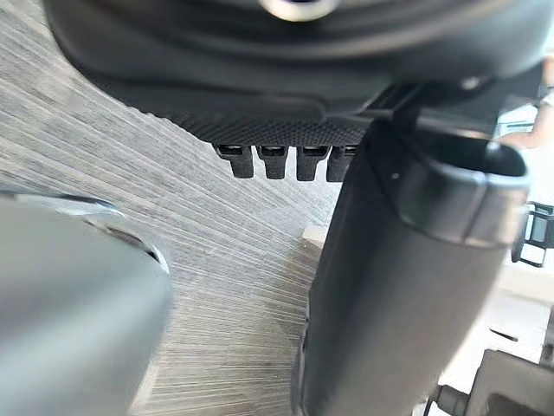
Question: Give me the range from the camera to pixel (480, 368).
1) 36.0 centimetres
2) 21.0 centimetres
3) 61.7 centimetres
Answer: 3)

Question: Based on this photo, what's the distance between pixel (208, 166) and pixel (480, 368)?
1) 83.9 centimetres
2) 154.1 centimetres
3) 45.7 centimetres
Answer: 1)

Question: how far is pixel (158, 206) from pixel (291, 238) in real life
1) 24.9 centimetres
2) 47.2 centimetres
Answer: 2)

